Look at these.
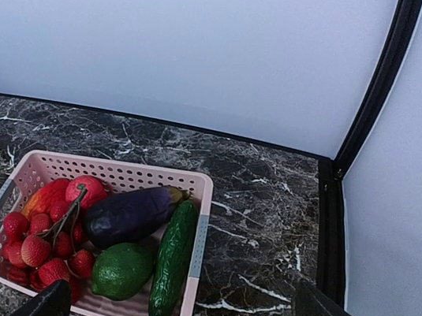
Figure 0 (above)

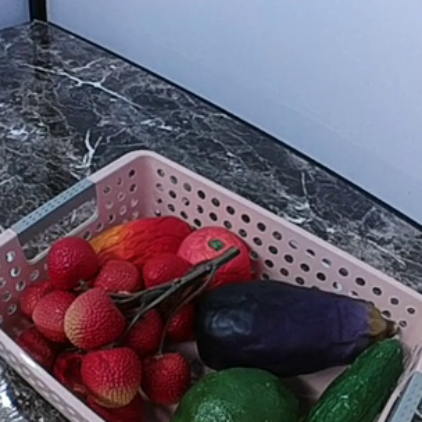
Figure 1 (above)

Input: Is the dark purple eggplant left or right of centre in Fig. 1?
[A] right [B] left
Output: A
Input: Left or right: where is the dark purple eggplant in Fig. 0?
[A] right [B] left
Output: B
